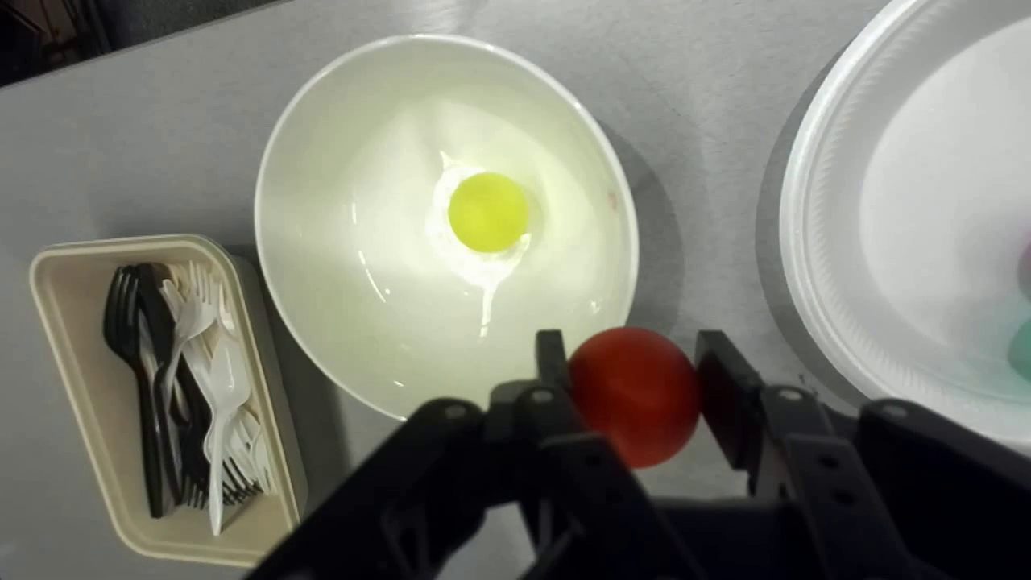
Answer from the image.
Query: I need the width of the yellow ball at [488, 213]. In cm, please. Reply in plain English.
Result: A grasp on the yellow ball at [488, 213] requires a jaw opening of about 4.0 cm.
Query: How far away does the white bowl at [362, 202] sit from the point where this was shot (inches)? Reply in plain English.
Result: Looking through the camera, the white bowl at [362, 202] is about 12.7 in away.
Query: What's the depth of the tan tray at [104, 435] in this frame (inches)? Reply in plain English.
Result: The estimated depth of the tan tray at [104, 435] from the camera is 15.9 in.
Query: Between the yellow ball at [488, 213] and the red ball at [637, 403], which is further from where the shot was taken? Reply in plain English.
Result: Out of the red ball at [637, 403] and the yellow ball at [488, 213], the one further from the camera is the yellow ball.
